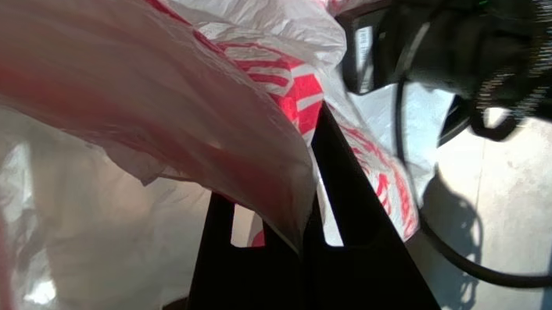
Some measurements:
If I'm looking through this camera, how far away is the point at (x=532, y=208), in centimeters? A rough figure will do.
90 centimeters
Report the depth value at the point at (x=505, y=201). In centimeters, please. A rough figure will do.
87 centimeters
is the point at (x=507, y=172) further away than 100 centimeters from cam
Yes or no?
No
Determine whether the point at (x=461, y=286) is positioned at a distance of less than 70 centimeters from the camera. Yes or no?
No
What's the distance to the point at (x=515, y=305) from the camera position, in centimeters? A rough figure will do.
97 centimeters
